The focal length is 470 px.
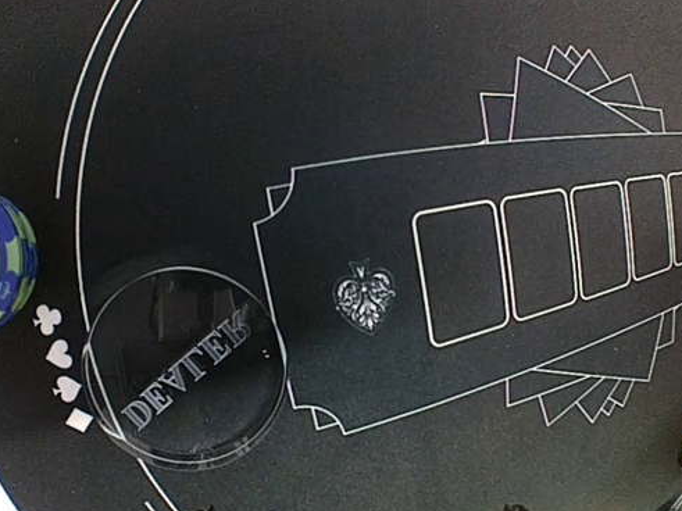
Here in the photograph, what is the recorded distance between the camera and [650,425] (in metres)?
0.195

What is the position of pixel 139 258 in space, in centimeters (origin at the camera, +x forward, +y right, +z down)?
(12.7, -5.8, 0.0)

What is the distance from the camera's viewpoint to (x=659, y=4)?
185 millimetres

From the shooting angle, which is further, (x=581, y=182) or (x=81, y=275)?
(x=581, y=182)

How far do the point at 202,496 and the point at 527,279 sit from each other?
138mm

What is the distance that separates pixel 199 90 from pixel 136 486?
125 millimetres

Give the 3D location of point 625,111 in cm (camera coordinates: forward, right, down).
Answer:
(17.7, 12.6, -6.7)

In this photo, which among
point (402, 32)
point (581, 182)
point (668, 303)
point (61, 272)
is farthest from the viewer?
point (668, 303)

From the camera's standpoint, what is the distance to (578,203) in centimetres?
17.0

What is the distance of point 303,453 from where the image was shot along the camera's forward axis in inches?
5.66

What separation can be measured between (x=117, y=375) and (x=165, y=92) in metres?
0.084

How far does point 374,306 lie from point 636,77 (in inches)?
6.52

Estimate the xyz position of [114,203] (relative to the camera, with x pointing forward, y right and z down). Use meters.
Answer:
(0.124, -0.065, -0.016)

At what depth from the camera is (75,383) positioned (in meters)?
0.123

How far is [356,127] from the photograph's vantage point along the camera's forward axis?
0.471 feet

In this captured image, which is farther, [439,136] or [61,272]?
[439,136]

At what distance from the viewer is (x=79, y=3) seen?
117 mm

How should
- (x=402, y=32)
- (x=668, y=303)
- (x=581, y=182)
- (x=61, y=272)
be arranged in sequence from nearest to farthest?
1. (x=61, y=272)
2. (x=402, y=32)
3. (x=581, y=182)
4. (x=668, y=303)

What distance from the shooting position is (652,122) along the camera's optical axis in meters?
0.183

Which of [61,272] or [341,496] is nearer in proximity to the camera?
[61,272]

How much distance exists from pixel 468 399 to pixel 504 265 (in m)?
0.050

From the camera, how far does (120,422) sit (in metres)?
0.123

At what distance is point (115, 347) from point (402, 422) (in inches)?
3.80
